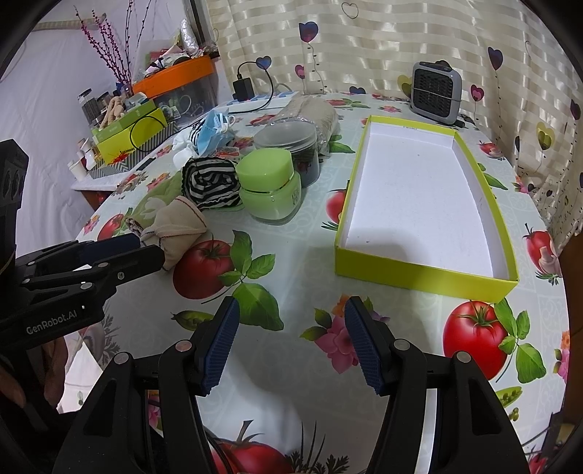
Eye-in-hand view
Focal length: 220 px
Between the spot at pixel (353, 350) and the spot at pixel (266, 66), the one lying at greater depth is the spot at pixel (266, 66).
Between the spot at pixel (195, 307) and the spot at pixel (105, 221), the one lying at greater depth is the spot at pixel (105, 221).
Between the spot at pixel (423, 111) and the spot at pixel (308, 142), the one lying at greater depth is the spot at pixel (423, 111).
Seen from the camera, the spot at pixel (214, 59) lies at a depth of 538 millimetres.
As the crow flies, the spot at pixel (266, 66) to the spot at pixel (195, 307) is 674 millimetres.
